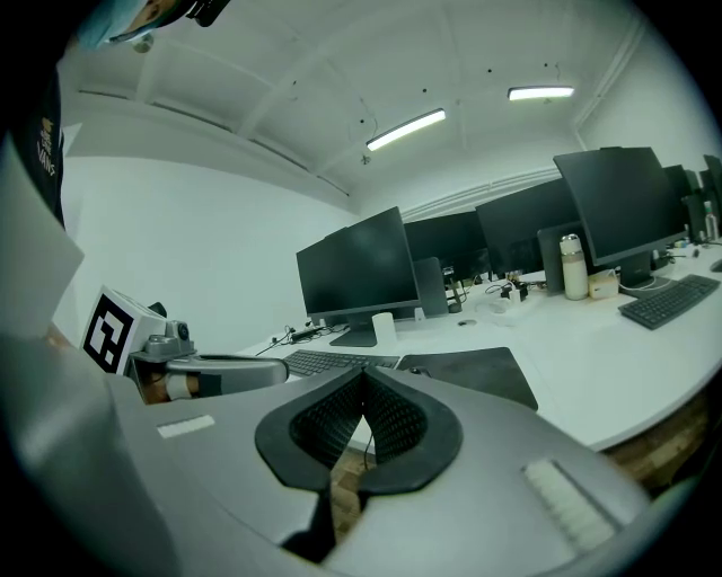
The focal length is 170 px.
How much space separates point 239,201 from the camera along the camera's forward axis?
165.7cm

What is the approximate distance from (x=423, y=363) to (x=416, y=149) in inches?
146.43

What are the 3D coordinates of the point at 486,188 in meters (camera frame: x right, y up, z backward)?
(2.131, 1.687, -2.285)

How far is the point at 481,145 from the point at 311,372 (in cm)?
400.1

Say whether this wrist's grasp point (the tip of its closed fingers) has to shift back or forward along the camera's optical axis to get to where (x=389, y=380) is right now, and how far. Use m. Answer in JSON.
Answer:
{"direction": "back", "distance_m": 0.021}

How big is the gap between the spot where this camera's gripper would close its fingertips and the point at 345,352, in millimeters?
480

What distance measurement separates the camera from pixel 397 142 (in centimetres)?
247.4

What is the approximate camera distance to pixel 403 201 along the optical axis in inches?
123.44

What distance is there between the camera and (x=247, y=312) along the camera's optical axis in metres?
1.567

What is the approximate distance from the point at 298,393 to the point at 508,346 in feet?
1.437

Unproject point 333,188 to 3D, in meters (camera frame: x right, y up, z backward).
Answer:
(-0.622, 2.117, -3.327)

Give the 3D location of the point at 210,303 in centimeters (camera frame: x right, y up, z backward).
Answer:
(-143.1, -15.7, -128.4)

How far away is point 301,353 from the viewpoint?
59.2cm

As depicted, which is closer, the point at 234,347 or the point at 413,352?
the point at 413,352

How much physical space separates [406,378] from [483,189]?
3.502 m

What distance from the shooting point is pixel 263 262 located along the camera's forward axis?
1821mm

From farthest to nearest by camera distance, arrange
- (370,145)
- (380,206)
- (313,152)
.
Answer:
1. (380,206)
2. (313,152)
3. (370,145)

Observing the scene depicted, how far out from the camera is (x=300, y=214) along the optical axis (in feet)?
7.939

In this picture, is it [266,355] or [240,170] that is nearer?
[266,355]

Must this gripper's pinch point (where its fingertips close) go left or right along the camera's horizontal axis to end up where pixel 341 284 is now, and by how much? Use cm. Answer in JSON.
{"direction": "left", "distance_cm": 7.4}

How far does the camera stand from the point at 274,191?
2099 millimetres

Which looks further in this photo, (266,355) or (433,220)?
(433,220)

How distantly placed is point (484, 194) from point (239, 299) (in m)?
3.874

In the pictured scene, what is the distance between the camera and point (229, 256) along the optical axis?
150.4cm

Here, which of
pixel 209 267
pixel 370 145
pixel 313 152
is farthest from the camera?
pixel 313 152

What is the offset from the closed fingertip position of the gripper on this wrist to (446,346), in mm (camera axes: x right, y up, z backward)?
(230, -105, -305)

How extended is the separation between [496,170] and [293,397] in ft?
12.305
